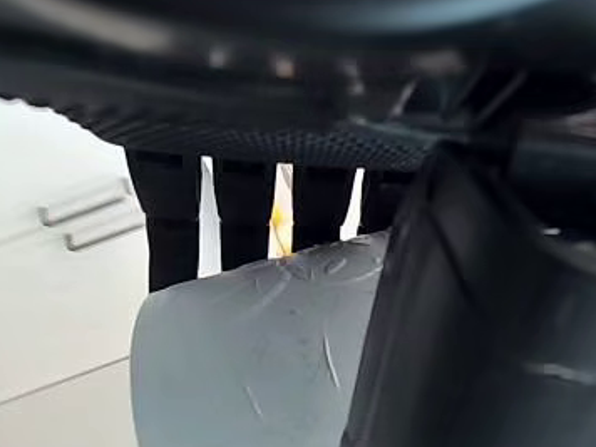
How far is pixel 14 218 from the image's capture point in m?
0.749

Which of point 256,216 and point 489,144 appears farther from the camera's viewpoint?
point 256,216

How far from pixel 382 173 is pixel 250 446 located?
0.214ft

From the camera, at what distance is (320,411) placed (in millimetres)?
93

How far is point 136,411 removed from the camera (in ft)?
0.335

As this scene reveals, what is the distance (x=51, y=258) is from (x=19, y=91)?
2.790ft

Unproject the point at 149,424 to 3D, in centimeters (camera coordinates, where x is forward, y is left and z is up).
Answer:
(10.0, 3.0, -4.0)

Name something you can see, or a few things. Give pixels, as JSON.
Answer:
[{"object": "cup", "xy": [255, 405]}]

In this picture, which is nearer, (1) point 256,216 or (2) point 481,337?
(2) point 481,337

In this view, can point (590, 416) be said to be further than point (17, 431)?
No

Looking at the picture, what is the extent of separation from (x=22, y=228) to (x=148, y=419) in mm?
764

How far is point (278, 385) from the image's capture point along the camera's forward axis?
0.095m

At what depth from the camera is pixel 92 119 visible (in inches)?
3.04

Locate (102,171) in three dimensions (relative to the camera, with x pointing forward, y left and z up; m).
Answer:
(0.727, 0.269, 0.069)

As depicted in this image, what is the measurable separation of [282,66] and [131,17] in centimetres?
1.3

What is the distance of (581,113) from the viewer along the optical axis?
0.051 metres

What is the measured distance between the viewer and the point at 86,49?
48 millimetres

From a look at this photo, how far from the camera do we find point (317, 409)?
0.093 meters
